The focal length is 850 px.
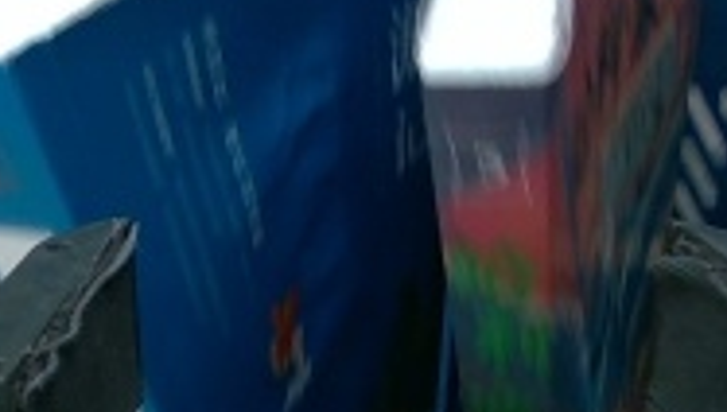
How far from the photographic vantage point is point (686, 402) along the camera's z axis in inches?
3.68

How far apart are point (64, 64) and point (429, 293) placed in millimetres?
206

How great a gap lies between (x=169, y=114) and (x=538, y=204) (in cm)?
7.4

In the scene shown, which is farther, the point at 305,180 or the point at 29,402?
the point at 305,180

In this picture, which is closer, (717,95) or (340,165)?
(340,165)

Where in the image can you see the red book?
(557, 320)

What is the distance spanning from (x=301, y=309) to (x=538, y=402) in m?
0.093

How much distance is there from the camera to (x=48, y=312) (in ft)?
0.246

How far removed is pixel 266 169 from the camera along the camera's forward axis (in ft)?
0.627

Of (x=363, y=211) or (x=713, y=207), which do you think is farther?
(x=713, y=207)

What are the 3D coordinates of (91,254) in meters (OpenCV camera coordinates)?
(-0.028, 0.005, 0.087)

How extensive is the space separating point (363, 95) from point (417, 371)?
0.131m

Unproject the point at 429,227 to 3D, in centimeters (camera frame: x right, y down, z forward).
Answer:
(2.3, 0.8, 30.1)

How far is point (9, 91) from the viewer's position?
0.124 meters

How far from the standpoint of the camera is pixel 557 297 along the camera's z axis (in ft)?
0.412

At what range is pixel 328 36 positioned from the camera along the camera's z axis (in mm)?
203

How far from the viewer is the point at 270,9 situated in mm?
179

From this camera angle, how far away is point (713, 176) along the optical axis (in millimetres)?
306
